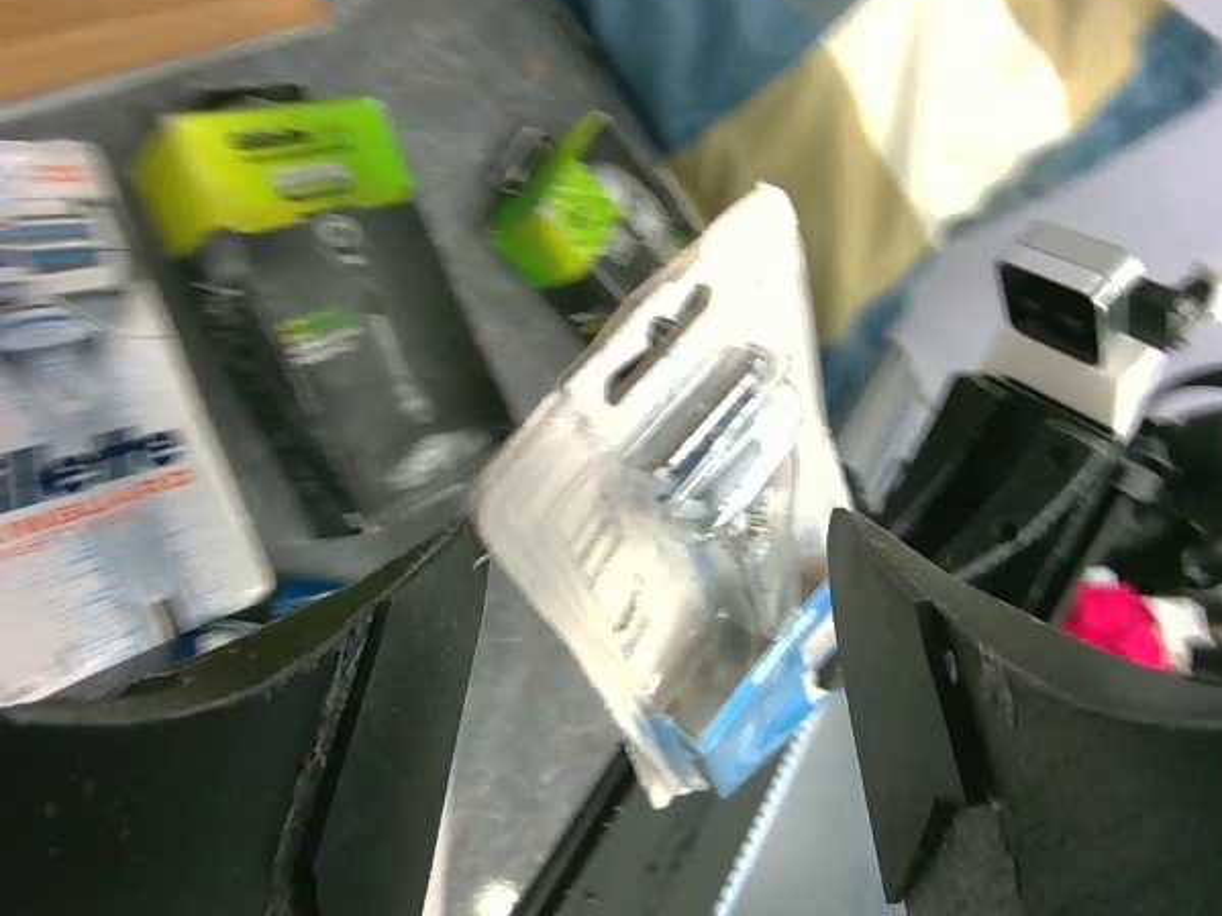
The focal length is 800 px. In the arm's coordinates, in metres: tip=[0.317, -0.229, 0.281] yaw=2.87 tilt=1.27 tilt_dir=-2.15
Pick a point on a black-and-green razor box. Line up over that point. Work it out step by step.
Black-and-green razor box: pixel (278, 202)
Where the gripper would land: (567, 542)
Gap right in the image: about -0.014 m
Gap up in the image: about 0.159 m
Image right, in the arm's axes = (cos(yaw), sin(yaw)) = (cos(2.87), sin(2.87)) = (-0.963, 0.268)
Image up, in the arm's axes = (-sin(yaw), cos(yaw)) = (-0.268, -0.963)
Move = gap right * image right + gap up * image up = -0.014 * (-0.963, 0.268) + 0.159 * (-0.268, -0.963) = (-0.029, -0.157) m
Goal = tip + move = (0.317, -0.229) + (-0.029, -0.157) = (0.288, -0.386) m
Distance to move = sqrt((-0.029)^2 + (-0.157)^2) = 0.160 m
Lined up before the move (within 0.02 m)? 0.160 >= 0.02, so no
